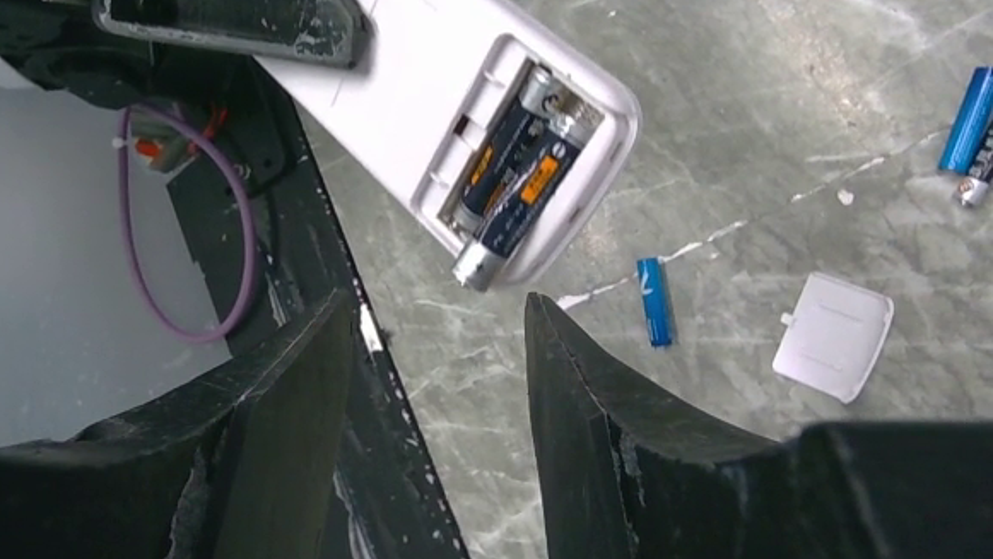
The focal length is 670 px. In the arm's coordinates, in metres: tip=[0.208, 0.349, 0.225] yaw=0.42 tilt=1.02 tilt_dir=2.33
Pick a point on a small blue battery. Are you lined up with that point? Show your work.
Small blue battery: pixel (648, 269)
Going straight down, the gripper lands at: (649, 286)
Error right in the picture ≈ 0.000 m
Error up in the picture ≈ 0.009 m
Picture right, in the arm's axes = (cos(yaw), sin(yaw)) = (cos(0.42), sin(0.42)) = (0.913, 0.408)
Picture up, in the arm's axes = (-sin(yaw), cos(yaw)) = (-0.408, 0.913)
Move = error right × picture right + error up × picture up = 0.000 × (0.913, 0.408) + 0.009 × (-0.408, 0.913) = (-0.004, 0.008) m
Target = tip + move = (0.208, 0.349) + (-0.004, 0.008) = (0.204, 0.357) m
Length of the move = √((-0.004)² + 0.008²) = 0.009 m
Lined up (within 0.02 m)? 0.009 < 0.02, so yes
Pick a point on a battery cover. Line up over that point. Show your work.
Battery cover: pixel (840, 323)
Going straight down, the gripper lands at: (649, 286)
Error right in the picture ≈ 0.081 m
Error up in the picture ≈ -0.015 m
Picture right, in the arm's axes = (cos(yaw), sin(yaw)) = (cos(0.42), sin(0.42)) = (0.913, 0.408)
Picture up, in the arm's axes = (-sin(yaw), cos(yaw)) = (-0.408, 0.913)
Move = error right × picture right + error up × picture up = 0.081 × (0.913, 0.408) + (-0.015) × (-0.408, 0.913) = (0.080, 0.019) m
Target = tip + move = (0.208, 0.349) + (0.080, 0.019) = (0.288, 0.368) m
Length of the move = √(0.080² + 0.019²) = 0.082 m
Lined up before the move (within 0.02 m)? 0.082 ≥ 0.02, so no
